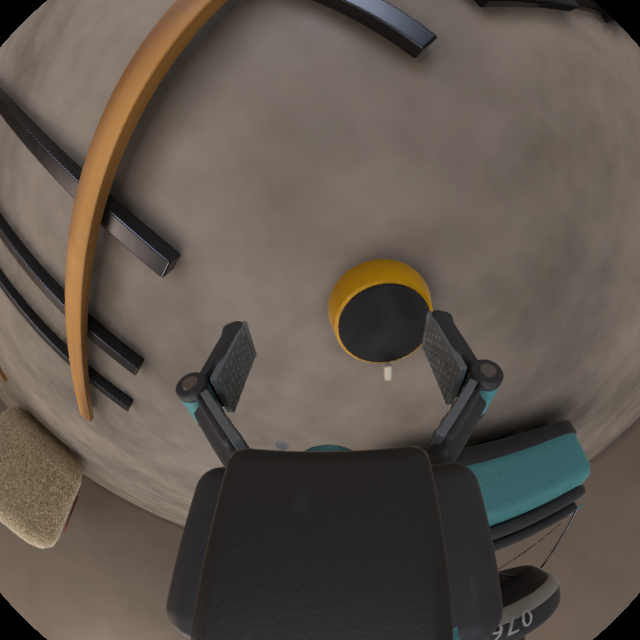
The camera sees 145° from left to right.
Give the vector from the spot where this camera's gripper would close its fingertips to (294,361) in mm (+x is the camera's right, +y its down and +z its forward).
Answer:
(-32, 30, 90)

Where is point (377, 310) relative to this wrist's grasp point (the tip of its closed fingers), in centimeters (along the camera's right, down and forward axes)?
(2.8, -1.4, 2.6)

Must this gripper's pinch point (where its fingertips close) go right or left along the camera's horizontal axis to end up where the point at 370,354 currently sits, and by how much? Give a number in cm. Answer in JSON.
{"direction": "right", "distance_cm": 2.8}

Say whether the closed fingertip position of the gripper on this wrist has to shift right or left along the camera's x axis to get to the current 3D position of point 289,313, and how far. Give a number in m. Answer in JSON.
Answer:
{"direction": "left", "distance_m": 0.033}

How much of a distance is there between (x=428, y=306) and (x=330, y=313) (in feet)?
0.228

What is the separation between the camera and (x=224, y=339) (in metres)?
0.119

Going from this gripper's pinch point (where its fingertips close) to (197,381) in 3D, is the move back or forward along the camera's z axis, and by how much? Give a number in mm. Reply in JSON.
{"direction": "back", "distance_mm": 41}

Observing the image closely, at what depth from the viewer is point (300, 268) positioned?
176mm

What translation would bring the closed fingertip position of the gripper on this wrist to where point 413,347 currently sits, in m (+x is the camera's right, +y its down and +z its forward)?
(0.060, 0.013, 0.042)

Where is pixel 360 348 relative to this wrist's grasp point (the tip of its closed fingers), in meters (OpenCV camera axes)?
(0.020, 0.013, 0.045)

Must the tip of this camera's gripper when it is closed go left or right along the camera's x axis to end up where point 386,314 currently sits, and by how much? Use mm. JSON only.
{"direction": "right", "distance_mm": 35}

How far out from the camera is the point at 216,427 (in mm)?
77

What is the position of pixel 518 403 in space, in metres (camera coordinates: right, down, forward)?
(0.275, 0.116, 0.263)

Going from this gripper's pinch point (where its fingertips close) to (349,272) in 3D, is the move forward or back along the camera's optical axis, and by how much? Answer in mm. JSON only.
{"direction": "forward", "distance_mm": 36}

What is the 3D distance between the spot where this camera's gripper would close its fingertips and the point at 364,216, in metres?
0.079

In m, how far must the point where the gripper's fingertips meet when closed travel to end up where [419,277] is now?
0.077

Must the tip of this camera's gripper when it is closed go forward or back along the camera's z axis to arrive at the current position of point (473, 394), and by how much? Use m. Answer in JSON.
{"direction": "back", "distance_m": 0.059}

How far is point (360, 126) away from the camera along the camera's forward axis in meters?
0.121

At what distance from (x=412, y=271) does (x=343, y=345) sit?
0.071 m

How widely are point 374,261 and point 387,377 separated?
0.285 ft
